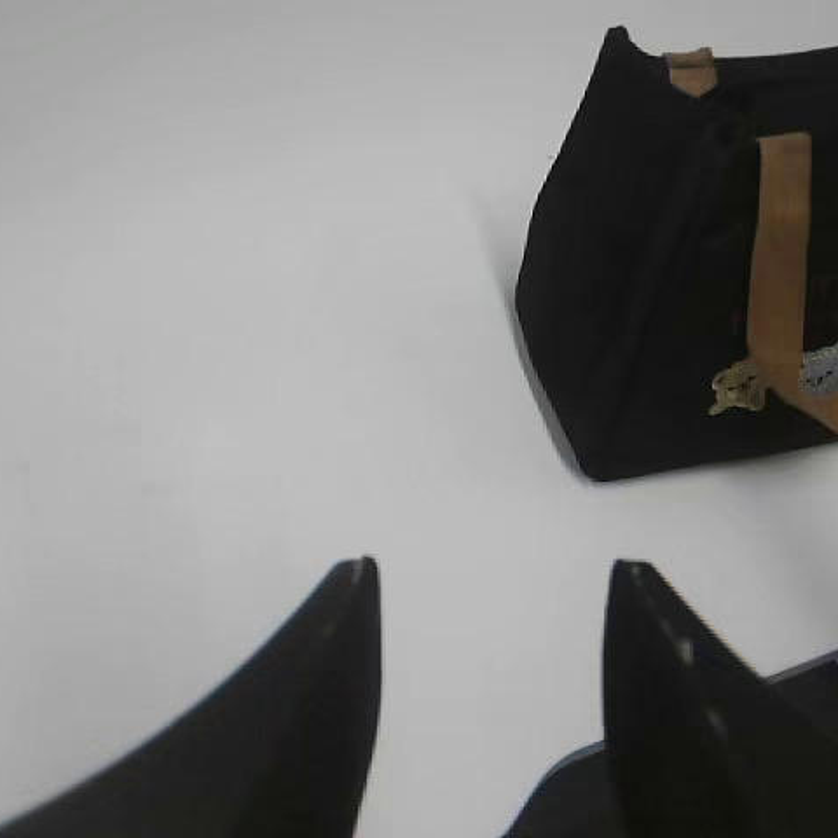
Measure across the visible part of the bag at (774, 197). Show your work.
Physical size: about 15.1 cm
Endpoints: (769, 58), (783, 448)
Size in pixels = sqrt((783 - 769)^2 + (448 - 58)^2) = 390 px
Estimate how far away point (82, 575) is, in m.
0.307
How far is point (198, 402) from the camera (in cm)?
36.1
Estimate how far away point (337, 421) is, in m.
0.360
